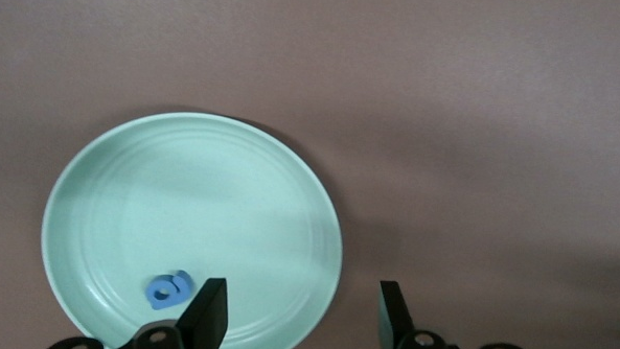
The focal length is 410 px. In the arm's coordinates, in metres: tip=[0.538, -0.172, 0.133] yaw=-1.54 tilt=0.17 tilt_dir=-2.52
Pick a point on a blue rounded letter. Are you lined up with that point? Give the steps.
Blue rounded letter: at (168, 292)
Where the gripper would land: (295, 202)
Offset right in the image ≈ -0.096 m
Offset up in the image ≈ -0.066 m
Image right, in the arm's axes = (cos(yaw), sin(yaw)) = (cos(-1.54), sin(-1.54)) = (0.031, -1.000)
Image up, in the arm's axes = (-sin(yaw), cos(yaw)) = (1.000, 0.031)
Move = offset right * image right + offset up * image up = -0.096 * (0.031, -1.000) + (-0.066) * (1.000, 0.031) = (-0.069, 0.094) m
Target = tip + move = (0.538, -0.172) + (-0.069, 0.094) = (0.469, -0.078) m
Distance to move = sqrt((-0.069)^2 + 0.094^2) = 0.117 m
Lined up (within 0.02 m)? 0.117 >= 0.02, so no
